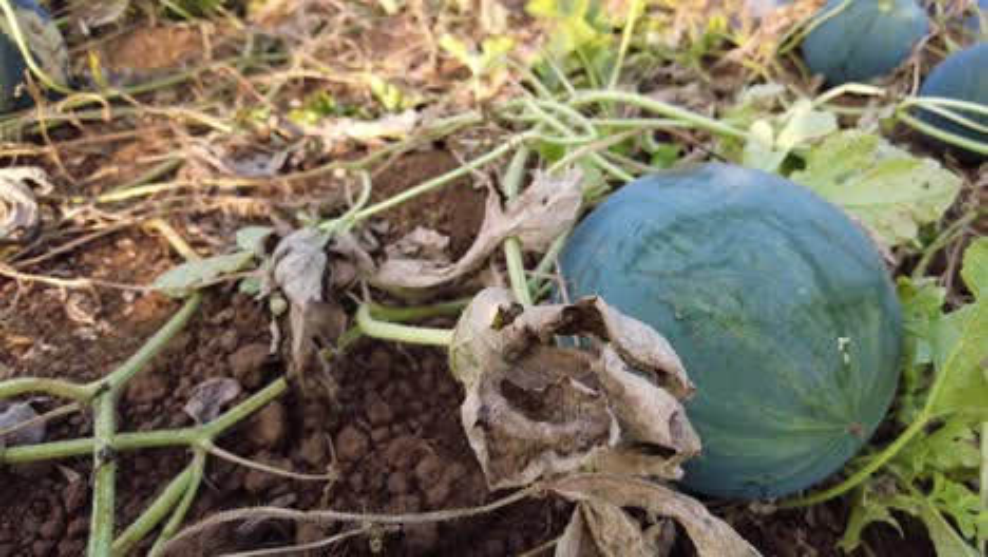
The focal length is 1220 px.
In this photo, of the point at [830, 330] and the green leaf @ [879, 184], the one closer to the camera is the point at [830, 330].
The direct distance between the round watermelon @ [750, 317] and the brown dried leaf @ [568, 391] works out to 5.5 inches.
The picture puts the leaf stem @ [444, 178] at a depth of 37.6 inches.
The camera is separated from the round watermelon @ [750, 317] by 29.0 inches.
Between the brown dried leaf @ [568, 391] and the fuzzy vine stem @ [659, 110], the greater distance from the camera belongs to the fuzzy vine stem.
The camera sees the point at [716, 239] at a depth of 29.7 inches.
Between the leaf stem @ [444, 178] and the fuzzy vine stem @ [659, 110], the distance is 7.2 inches.
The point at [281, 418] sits 34.0 inches from the camera.
